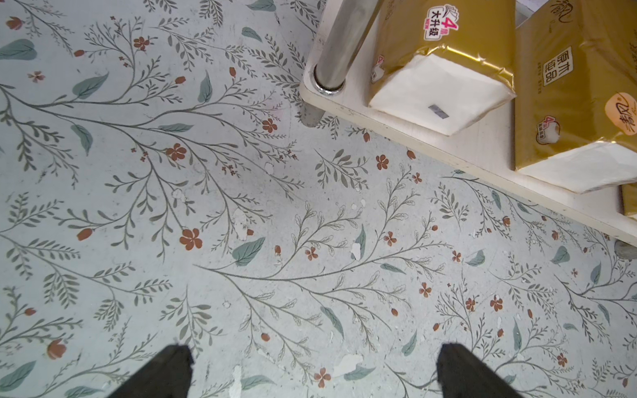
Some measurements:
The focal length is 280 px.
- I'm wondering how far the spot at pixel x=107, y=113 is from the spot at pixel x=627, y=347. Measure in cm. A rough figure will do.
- Just about 63 cm.
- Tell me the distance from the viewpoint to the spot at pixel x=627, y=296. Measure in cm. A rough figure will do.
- 35 cm, roughly.
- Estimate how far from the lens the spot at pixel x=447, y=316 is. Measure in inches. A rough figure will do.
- Depth: 11 in.
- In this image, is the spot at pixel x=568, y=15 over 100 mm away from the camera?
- yep
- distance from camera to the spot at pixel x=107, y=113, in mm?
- Close to 243 mm.
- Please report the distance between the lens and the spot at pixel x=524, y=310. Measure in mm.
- Its depth is about 312 mm.
